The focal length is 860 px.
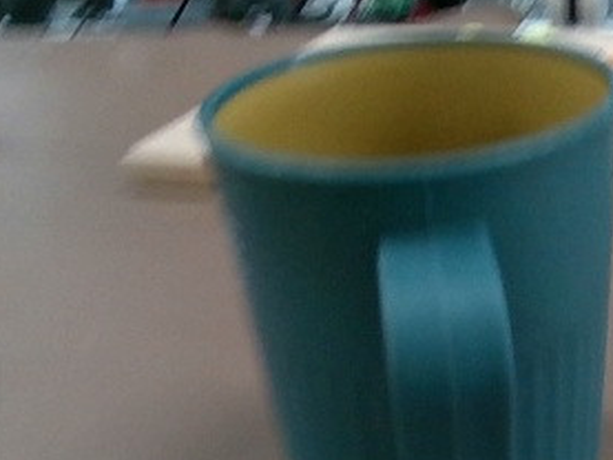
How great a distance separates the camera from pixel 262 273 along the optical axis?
0.157 m

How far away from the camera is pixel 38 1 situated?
0.908 meters

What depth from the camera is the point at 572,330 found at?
15.4cm

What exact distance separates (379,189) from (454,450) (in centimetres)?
4.2

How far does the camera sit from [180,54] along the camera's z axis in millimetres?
675

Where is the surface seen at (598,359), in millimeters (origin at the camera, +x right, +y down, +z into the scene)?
(60, 26, 170)

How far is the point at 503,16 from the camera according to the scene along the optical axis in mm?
663

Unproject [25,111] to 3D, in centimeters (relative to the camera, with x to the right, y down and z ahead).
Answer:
(-16.9, -7.0, 58.0)

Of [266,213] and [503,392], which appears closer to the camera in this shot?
[503,392]

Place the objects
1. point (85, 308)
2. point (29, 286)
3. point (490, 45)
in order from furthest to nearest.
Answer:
point (29, 286)
point (85, 308)
point (490, 45)

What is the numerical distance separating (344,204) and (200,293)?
0.189 m

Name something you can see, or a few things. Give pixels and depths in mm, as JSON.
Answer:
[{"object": "cup", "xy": [419, 301], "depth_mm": 126}]

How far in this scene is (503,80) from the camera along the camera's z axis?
7.64 inches

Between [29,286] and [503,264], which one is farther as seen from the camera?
[29,286]

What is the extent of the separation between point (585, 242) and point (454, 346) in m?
0.042

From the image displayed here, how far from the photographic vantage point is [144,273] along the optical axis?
1.118ft

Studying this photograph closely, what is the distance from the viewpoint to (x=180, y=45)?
2.294 feet
